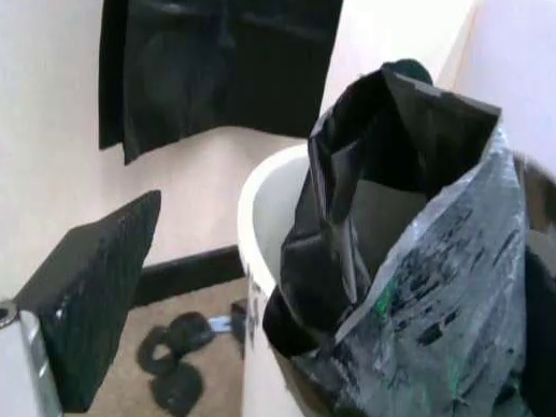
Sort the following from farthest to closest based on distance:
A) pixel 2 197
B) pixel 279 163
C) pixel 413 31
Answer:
pixel 413 31, pixel 2 197, pixel 279 163

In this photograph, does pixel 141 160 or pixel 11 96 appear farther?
pixel 141 160

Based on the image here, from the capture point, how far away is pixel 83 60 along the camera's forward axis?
0.382 metres

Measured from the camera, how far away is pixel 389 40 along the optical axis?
2.027ft

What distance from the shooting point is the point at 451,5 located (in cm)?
67.0

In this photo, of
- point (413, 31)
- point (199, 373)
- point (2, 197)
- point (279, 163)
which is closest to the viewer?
point (279, 163)

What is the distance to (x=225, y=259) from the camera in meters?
0.596

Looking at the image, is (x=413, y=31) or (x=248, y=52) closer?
(x=248, y=52)

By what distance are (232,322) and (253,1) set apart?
35.0cm

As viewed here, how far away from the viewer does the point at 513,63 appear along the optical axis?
674 mm

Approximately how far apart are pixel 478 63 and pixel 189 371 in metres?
0.714

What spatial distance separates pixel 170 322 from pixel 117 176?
18.4cm

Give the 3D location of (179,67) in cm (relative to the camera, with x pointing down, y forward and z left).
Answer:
(-11.7, 37.8, 10.8)

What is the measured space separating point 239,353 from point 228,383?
0.137ft

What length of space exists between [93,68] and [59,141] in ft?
0.248

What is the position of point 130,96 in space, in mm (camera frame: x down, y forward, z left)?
(-85, 345, 148)

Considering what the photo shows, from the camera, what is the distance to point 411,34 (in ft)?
2.105

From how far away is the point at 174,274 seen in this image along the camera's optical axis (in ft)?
1.811

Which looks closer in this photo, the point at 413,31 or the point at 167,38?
the point at 167,38

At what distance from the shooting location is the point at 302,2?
44.6 cm

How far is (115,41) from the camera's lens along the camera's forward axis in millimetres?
318

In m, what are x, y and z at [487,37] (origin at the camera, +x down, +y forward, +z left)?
(-0.261, 0.708, -0.427)

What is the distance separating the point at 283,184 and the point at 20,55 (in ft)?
0.959
